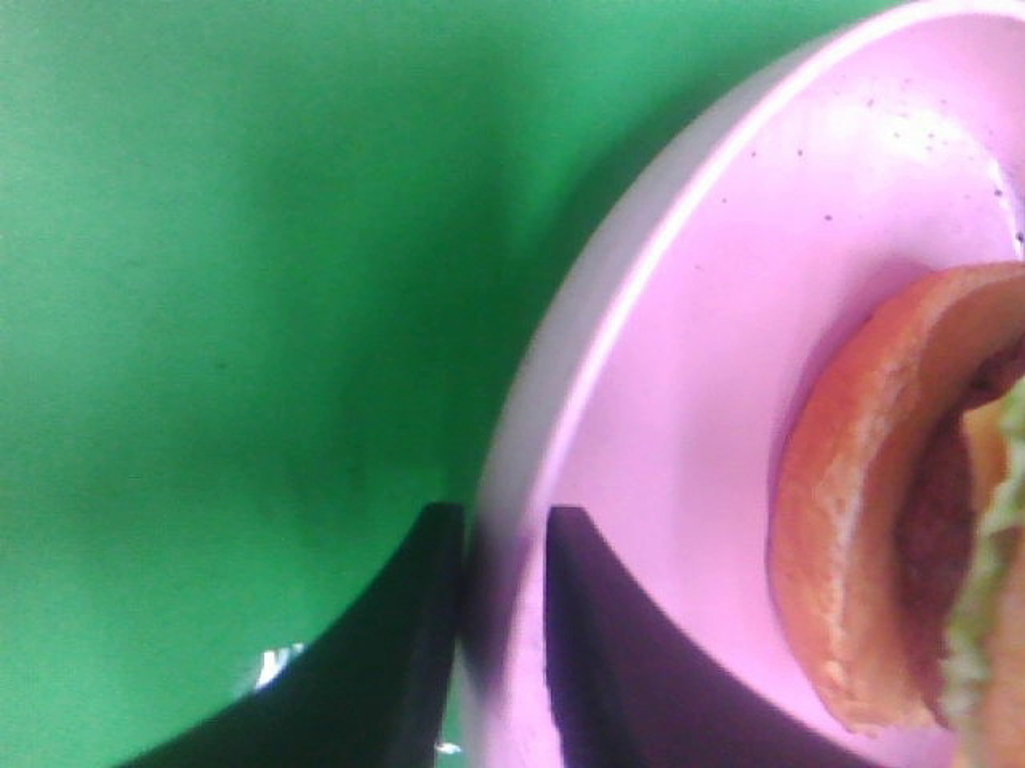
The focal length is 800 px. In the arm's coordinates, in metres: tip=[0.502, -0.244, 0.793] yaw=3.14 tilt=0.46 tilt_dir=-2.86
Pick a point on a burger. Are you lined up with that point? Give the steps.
Burger: at (897, 528)
Spot straight below the gripper: (436, 487)
Error right in the picture ≈ 0.071 m
Error up in the picture ≈ -0.005 m
Picture right, in the arm's axes = (cos(yaw), sin(yaw)) = (cos(3.14), sin(3.14)) = (-1.000, 0.002)
Picture up, in the arm's axes = (-sin(yaw), cos(yaw)) = (-0.002, -1.000)
Move = error right × picture right + error up × picture up = 0.071 × (-1.000, 0.002) + (-0.005) × (-0.002, -1.000) = (-0.071, 0.005) m
New position = tip + move = (0.502, -0.244) + (-0.071, 0.005) = (0.431, -0.239) m
Distance to move = √((-0.071)² + 0.005²) = 0.071 m
Lined up (within 0.02 m)? 0.071 ≥ 0.02, so no
